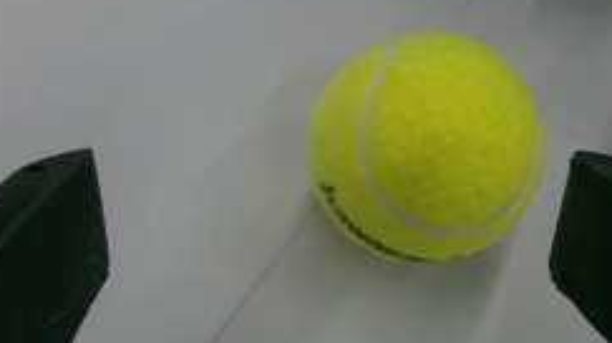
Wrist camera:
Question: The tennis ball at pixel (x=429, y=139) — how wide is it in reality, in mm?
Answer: Width-wise, the tennis ball at pixel (x=429, y=139) comes in at 61 millimeters.

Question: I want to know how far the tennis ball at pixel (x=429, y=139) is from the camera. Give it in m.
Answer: The estimated depth of the tennis ball at pixel (x=429, y=139) from the camera is 0.134 meters.

